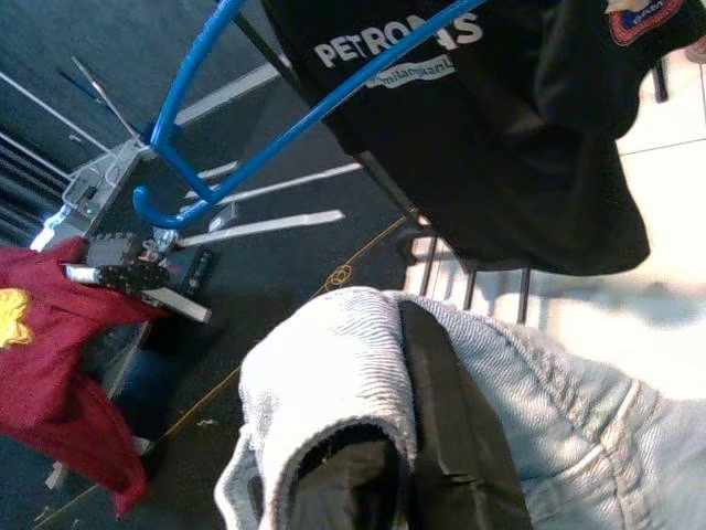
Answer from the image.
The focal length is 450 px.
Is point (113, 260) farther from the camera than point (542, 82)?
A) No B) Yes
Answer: B
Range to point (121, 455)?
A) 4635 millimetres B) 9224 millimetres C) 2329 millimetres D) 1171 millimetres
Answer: D
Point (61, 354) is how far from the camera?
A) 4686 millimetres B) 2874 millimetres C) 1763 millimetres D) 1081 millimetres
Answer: D
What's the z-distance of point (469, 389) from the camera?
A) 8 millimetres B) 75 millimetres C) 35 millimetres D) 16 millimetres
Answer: B
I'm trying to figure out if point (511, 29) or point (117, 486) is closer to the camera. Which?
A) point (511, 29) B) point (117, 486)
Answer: A
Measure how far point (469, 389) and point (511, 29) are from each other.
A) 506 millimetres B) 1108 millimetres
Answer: A
